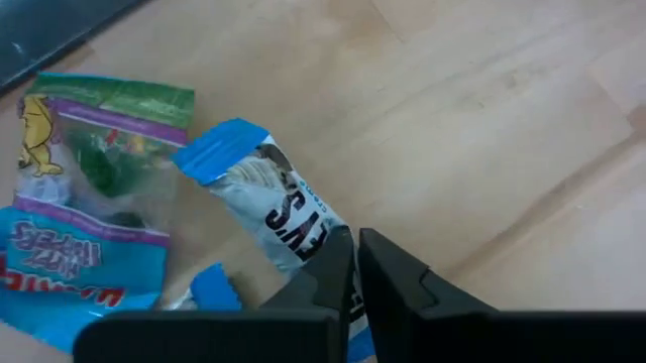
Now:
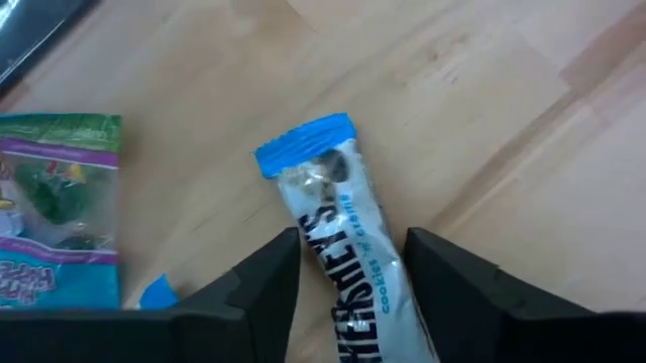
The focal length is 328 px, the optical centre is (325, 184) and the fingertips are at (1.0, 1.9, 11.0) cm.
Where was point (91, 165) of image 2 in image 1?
[154, 139]
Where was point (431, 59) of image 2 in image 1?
[509, 87]
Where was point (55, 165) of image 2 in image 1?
[115, 135]
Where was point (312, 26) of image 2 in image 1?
[400, 37]
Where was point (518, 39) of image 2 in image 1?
[591, 79]
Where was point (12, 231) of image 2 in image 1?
[58, 199]
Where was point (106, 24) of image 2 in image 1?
[184, 1]
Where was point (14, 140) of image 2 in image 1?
[71, 102]
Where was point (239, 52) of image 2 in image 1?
[322, 52]
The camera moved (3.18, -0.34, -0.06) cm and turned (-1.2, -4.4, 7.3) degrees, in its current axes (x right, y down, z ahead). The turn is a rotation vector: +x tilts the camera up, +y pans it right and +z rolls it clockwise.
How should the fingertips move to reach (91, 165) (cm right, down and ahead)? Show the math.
In image 1: (154, 139)
Lens distortion: small
Corrected for the turn = (154, 139) rotated by (1.2, 4.4, -7.3) degrees = (180, 154)
Shift in x = 180 − 91 = 89 px
Pixels from centre = 180 − 325 = -145 px
Depth = (focal length × move right − pixels from centre × move ahead) ÷ shift = (328 × 3.18 − (-145) × (-0.06)) ÷ 89 = (1043.04 − 8.7) ÷ 89 = 1034.34 ÷ 89 = 11.6 cm
Right of the camera = (x − centre x) × depth ÷ focal length = (91 − 325) × 11.6 ÷ 328 = -8.3 cm
Down from the camera = (y − centre y) × depth ÷ focal length = (165 − 184) × 11.6 ÷ 328 = -0.7 cm
Offset = (right, down, depth) − fingertips = (-8.3, -0.7, 11.6) − (1.0, 1.9, 11.0) = (-9.3, -2.6, 0.6) cm
Between the fingers? no
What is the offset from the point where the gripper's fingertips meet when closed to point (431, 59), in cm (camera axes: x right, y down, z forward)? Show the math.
In image 1: (509, 87)
Lens distortion: small
Corrected for the turn = (509, 87) rotated by (1.2, 4.4, -7.3) degrees = (530, 49)
Shift in x = 530 − 431 = 99 px
Pixels from centre = 530 − 325 = 205 px
Depth = (focal length × move right − pixels from centre × move ahead) ÷ shift = (328 × 3.18 − 205 × (-0.06)) ÷ 99 = (1043.04 − (-12.3)) ÷ 99 = 1055.34 ÷ 99 = 10.7 cm
Right of the camera = (x − centre x) × depth ÷ focal length = (431 − 325) × 10.7 ÷ 328 = 3.5 cm
Down from the camera = (y − centre y) × depth ÷ focal length = (59 − 184) × 10.7 ÷ 328 = -4.1 cm
Offset = (right, down, depth) − fingertips = (3.5, -4.1, 10.7) − (1.0, 1.9, 11.0) = (2.5, -6.0, -0.3) cm
Between the fingers? no
